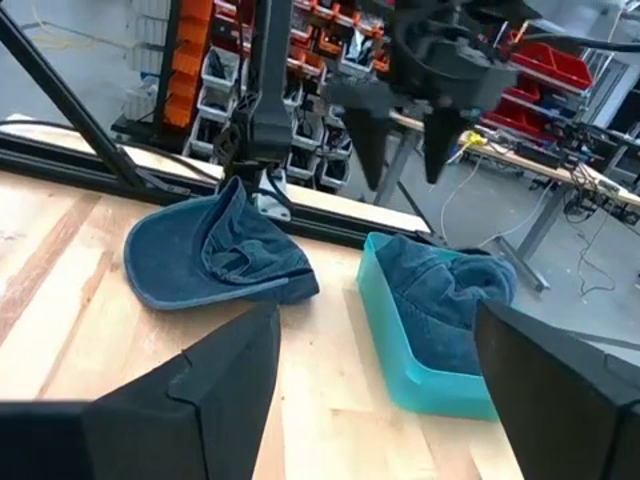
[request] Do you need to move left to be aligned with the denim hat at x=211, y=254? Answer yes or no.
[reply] yes
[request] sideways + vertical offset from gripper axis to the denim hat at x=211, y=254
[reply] Left by 15.9 cm and down by 14.2 cm.
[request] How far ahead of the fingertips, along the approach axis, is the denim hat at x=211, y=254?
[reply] 39.1 cm.
